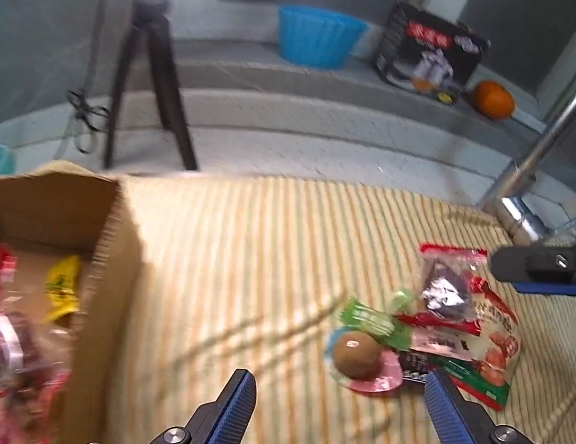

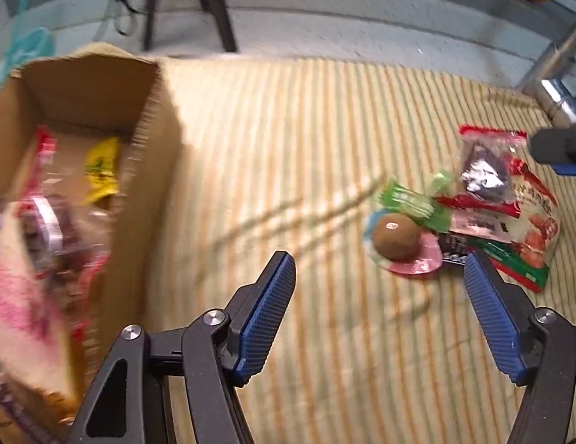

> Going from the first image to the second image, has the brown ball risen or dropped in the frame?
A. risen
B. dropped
A.
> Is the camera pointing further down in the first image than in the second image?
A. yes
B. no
B.
